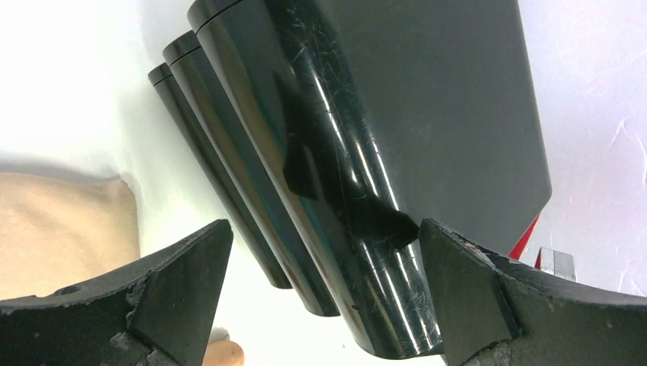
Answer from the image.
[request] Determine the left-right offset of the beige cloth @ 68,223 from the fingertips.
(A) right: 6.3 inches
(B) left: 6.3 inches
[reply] B
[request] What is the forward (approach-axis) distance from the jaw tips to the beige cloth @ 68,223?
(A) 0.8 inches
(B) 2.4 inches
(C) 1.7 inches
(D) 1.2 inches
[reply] D
